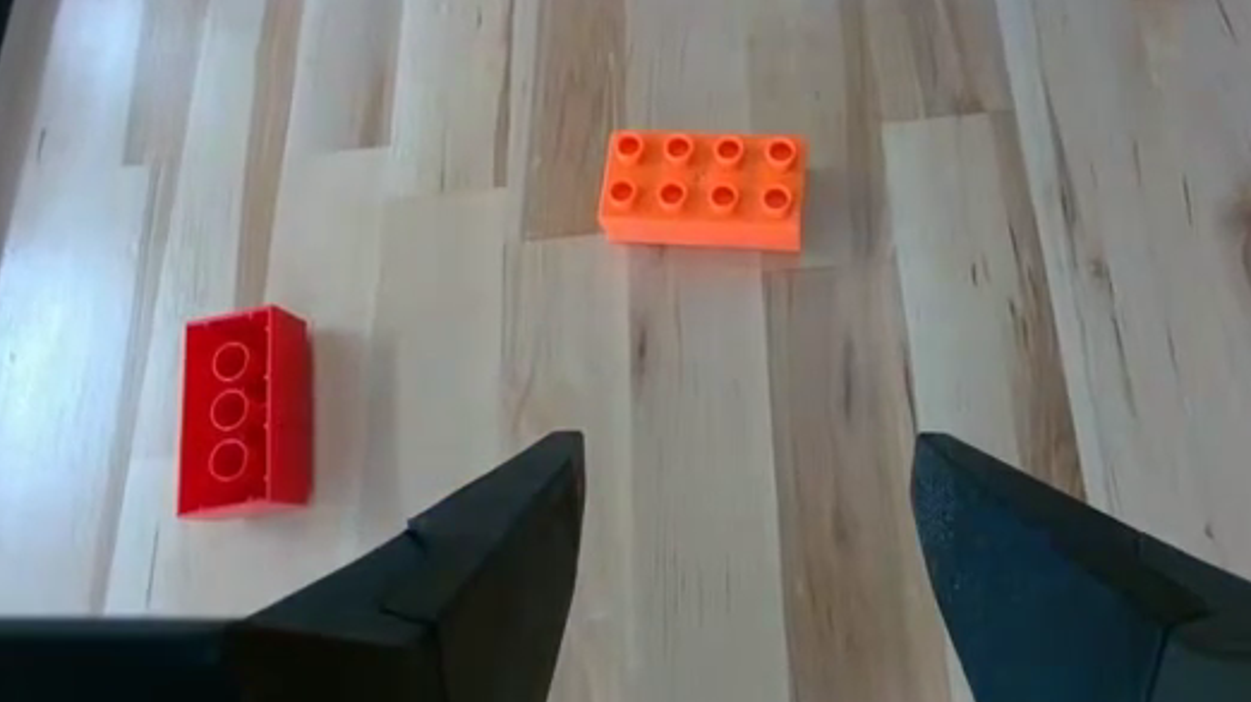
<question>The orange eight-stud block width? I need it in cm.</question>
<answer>The orange eight-stud block: about 3.5 cm.</answer>
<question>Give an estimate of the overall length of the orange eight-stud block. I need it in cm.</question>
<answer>Maybe 6.3 cm.</answer>
